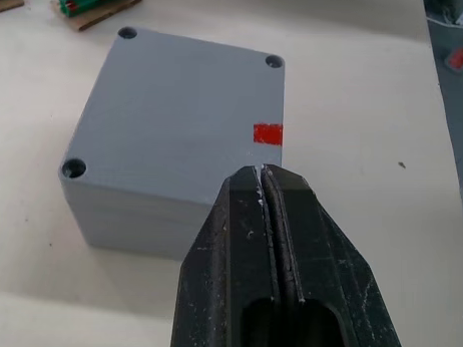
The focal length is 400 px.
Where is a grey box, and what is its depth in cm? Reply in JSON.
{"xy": [179, 107], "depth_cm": 14.5}
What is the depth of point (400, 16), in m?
0.307
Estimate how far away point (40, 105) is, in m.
0.206
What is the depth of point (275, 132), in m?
0.146
